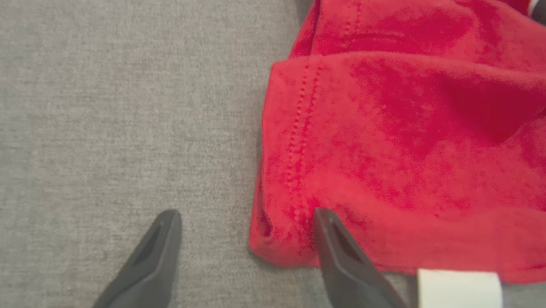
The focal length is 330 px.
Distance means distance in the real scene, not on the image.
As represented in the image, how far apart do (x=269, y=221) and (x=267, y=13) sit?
0.377ft

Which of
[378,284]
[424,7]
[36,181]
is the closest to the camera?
[378,284]

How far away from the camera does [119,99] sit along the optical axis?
12.4cm

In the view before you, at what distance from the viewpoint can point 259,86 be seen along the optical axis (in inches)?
5.66

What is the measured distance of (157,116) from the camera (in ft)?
0.409

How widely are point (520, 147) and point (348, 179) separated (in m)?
0.086

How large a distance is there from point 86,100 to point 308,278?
102 mm

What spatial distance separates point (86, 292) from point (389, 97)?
0.122 meters

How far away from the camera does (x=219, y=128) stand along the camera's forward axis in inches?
5.03

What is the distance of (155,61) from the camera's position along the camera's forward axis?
139 mm

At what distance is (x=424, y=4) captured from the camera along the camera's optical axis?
15.6cm

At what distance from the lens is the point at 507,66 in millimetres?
159

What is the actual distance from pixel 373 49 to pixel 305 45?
28mm

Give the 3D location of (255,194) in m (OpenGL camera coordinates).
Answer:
(-0.006, -0.014, -0.113)

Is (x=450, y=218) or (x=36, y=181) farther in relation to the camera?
(x=450, y=218)

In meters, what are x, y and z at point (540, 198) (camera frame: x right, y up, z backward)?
(0.113, -0.018, -0.141)

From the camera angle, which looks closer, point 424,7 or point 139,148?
point 139,148

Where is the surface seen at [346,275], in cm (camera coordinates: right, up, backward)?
(1.8, -2.9, -7.7)

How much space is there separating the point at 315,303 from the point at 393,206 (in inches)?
1.81

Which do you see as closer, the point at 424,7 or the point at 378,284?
the point at 378,284

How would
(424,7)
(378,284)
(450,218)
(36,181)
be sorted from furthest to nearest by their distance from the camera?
1. (424,7)
2. (450,218)
3. (36,181)
4. (378,284)

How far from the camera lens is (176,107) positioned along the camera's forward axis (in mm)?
129

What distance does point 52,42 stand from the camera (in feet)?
0.436
